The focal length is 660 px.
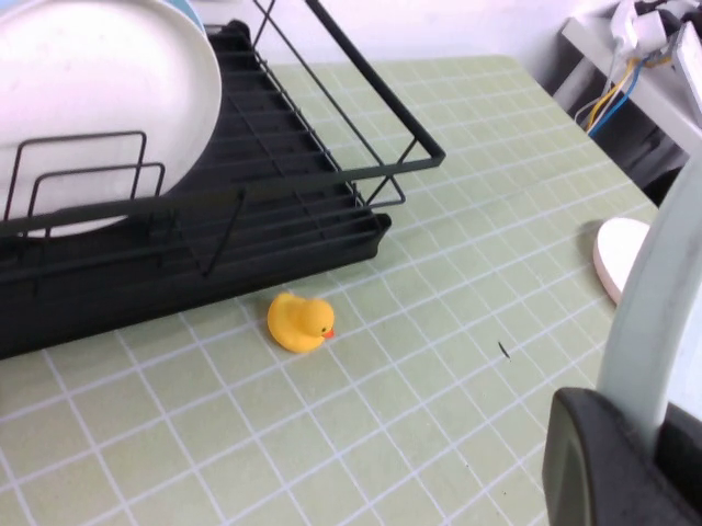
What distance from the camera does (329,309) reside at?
529 millimetres

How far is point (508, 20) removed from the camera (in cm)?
105.4

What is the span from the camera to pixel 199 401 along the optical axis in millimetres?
474

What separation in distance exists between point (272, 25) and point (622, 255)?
502 mm

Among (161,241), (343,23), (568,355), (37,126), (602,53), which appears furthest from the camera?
(602,53)

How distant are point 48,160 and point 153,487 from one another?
227 mm

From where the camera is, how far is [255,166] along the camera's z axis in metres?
0.65

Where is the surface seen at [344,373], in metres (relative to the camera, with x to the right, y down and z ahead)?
(-0.002, 0.084, 0.545)

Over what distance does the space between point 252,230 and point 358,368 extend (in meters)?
0.15

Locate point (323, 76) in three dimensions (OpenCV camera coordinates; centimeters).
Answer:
(-3.0, -25.0, 84.5)

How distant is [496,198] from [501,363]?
0.27m

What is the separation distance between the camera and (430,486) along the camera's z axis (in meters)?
0.51

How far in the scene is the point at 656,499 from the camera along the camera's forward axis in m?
0.08

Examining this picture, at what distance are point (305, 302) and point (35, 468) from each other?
222 mm

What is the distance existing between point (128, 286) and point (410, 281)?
0.28 meters

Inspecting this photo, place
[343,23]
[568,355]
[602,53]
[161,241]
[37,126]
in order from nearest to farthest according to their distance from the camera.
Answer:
[37,126], [161,241], [568,355], [343,23], [602,53]

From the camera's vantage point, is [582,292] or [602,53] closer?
[582,292]

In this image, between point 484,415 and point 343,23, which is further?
point 343,23

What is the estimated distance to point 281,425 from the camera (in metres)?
0.49

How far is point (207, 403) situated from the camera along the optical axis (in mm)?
476

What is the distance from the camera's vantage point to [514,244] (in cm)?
77.3

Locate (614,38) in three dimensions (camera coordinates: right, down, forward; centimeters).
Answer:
(45.3, -39.5, 113.0)

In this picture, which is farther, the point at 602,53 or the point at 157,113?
the point at 602,53
